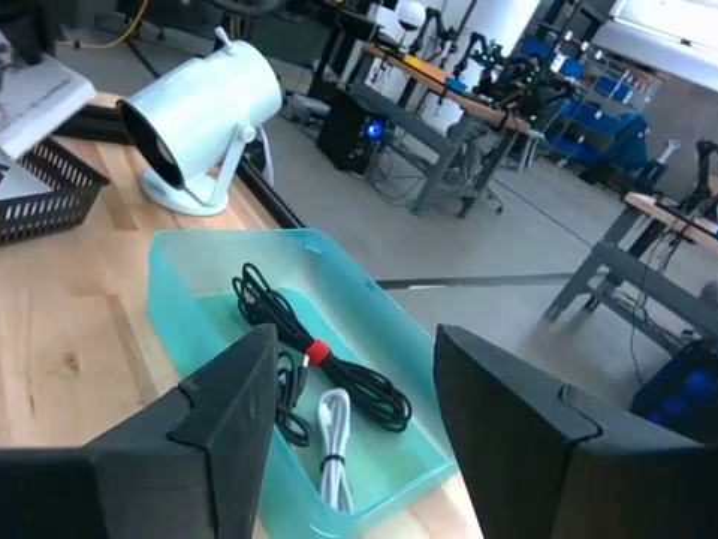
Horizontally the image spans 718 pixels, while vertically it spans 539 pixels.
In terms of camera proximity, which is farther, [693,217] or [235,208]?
[693,217]

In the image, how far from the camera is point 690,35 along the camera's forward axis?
4.488 meters

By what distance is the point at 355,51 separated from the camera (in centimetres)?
378.6

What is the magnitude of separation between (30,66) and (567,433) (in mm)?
421

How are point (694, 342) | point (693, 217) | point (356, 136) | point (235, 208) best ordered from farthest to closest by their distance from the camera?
point (356, 136) > point (693, 217) > point (694, 342) > point (235, 208)

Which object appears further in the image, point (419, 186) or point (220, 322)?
point (419, 186)

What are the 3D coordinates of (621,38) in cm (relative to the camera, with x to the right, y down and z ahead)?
(244.2, -216.3, 472.7)

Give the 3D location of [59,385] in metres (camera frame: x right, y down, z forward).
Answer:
(-0.191, 0.074, 0.294)

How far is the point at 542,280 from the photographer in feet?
11.182

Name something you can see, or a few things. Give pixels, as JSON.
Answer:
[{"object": "silvery-white cord", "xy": [334, 434]}, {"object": "thin black cable", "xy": [307, 352]}]

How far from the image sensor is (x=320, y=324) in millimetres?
476

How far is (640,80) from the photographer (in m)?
4.762

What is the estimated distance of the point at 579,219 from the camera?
476.6 cm

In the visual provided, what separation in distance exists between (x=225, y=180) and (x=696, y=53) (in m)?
5.351

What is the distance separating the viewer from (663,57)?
4.611 m

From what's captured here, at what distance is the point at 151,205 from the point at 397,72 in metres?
3.583

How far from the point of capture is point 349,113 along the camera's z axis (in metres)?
3.471

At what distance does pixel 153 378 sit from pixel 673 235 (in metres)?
2.980
